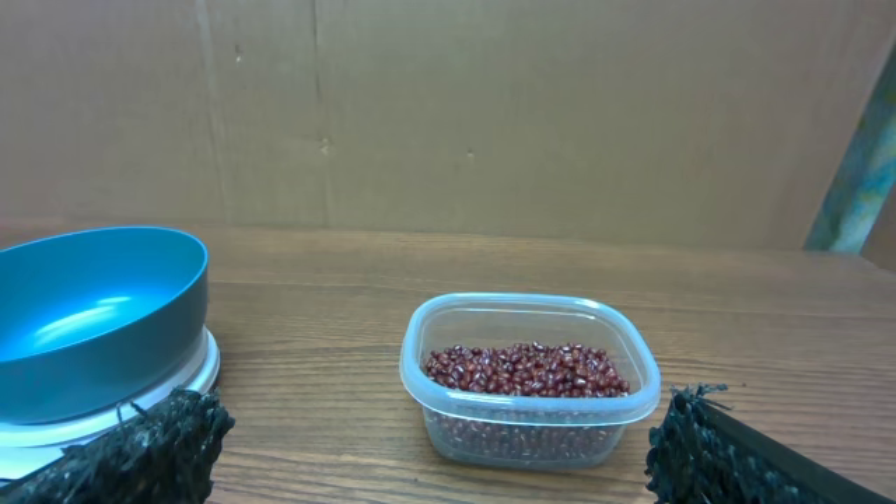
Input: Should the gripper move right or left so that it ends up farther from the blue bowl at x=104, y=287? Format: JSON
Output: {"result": "right"}
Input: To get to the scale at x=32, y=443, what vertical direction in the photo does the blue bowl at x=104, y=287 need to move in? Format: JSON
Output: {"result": "down"}
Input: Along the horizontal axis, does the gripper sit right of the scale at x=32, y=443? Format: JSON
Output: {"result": true}
